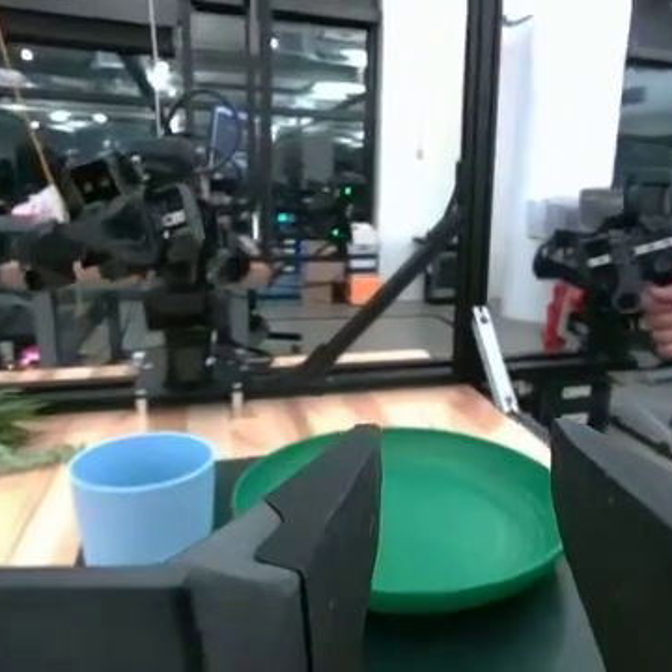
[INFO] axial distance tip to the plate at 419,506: 33.6 centimeters
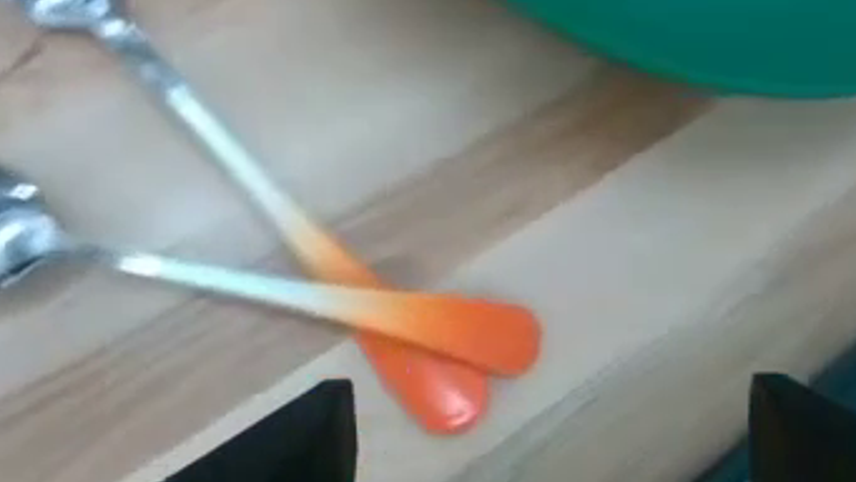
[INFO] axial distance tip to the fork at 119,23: 13.5 centimeters
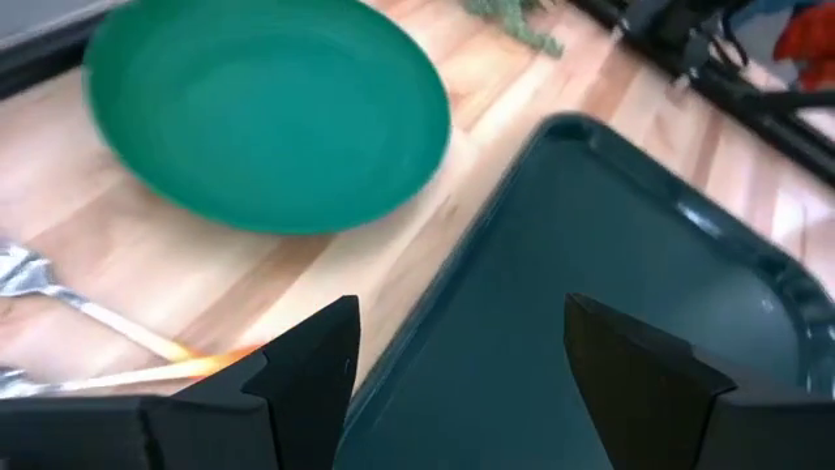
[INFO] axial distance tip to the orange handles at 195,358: 11.7 centimeters
